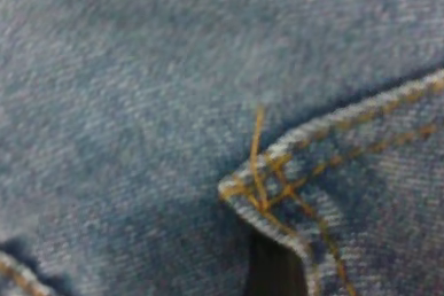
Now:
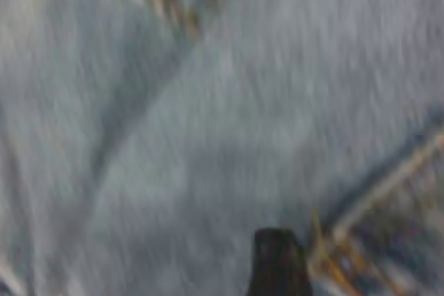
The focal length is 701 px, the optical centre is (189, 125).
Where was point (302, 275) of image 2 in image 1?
on the gripper
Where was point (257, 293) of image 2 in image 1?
on the gripper
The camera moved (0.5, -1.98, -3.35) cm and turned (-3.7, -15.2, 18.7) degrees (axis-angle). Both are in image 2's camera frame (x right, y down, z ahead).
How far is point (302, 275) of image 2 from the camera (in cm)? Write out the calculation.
In image 1: it moves with the camera, so can't triangulate
Estimated depth ≈ 10.8 cm
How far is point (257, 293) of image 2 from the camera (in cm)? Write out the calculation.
In image 1: it moves with the camera, so can't triangulate
Estimated depth ≈ 10.4 cm
